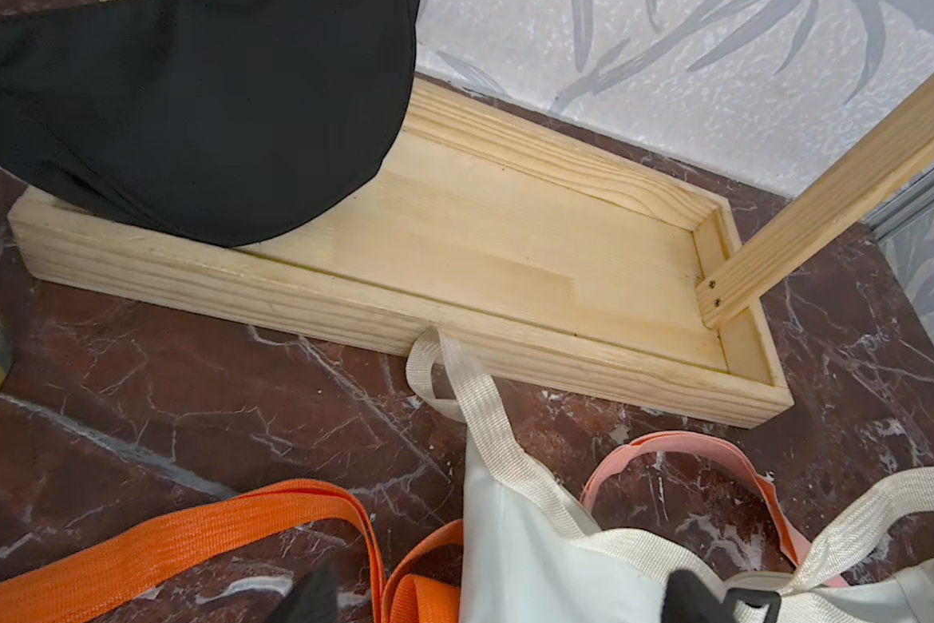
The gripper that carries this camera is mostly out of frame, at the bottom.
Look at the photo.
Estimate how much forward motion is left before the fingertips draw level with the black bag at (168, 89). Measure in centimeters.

25.7 centimeters

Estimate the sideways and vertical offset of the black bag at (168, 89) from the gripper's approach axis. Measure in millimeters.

186 millimeters to the left and 47 millimeters up

